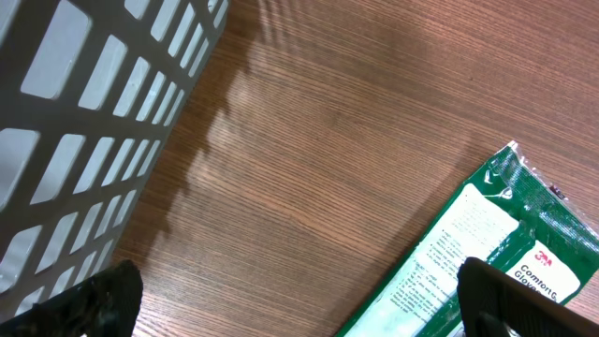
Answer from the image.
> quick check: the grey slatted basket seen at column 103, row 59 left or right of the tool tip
Left.
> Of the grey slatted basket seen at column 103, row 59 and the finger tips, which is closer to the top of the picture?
The grey slatted basket seen at column 103, row 59.
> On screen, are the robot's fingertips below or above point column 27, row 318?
Above.
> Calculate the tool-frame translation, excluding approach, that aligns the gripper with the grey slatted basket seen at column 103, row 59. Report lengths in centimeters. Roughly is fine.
7 cm left, then 6 cm up.
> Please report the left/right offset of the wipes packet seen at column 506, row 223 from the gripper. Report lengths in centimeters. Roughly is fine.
17 cm right.
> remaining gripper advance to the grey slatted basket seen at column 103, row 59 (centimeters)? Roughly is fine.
4 cm.
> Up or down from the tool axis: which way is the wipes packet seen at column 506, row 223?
Down.
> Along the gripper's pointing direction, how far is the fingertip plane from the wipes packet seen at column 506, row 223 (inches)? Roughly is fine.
5 in.
